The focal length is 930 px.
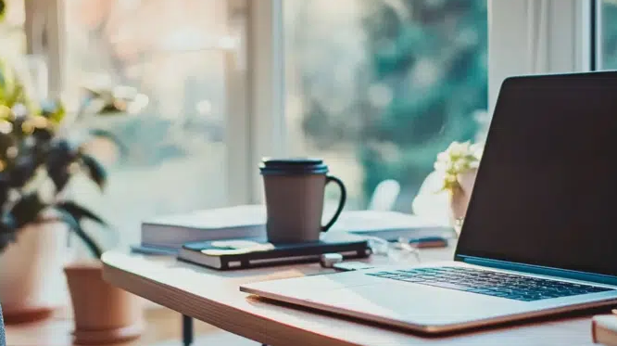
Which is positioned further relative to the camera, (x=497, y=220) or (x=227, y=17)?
(x=227, y=17)

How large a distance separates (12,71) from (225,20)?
53 cm

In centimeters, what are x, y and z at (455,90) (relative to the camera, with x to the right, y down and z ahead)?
(29, -16, 183)

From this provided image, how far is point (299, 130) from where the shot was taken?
226 cm

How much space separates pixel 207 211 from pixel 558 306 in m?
0.85

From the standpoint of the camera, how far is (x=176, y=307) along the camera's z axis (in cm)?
105

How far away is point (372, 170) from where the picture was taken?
81.1 inches

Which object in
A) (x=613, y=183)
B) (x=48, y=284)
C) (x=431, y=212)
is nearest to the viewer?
(x=613, y=183)

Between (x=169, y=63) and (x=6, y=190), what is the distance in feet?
1.75

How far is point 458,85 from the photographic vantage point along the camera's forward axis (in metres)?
1.82

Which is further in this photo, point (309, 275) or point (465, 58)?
point (465, 58)

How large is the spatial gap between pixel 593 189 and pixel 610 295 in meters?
0.18

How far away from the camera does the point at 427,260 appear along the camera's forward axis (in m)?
1.26

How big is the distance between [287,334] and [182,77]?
5.41 ft

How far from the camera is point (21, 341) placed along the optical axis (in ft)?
6.43

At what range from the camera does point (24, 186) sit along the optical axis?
7.03ft

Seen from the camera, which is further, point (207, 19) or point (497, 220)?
point (207, 19)

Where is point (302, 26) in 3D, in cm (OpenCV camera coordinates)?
(-1, -36, 226)

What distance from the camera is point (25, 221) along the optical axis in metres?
2.11

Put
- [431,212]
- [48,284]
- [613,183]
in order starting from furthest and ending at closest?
[48,284], [431,212], [613,183]

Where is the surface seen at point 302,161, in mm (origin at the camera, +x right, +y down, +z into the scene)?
(-8, -15, 1284)

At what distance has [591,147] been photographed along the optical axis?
1.02 meters

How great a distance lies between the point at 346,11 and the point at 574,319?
1.42 m
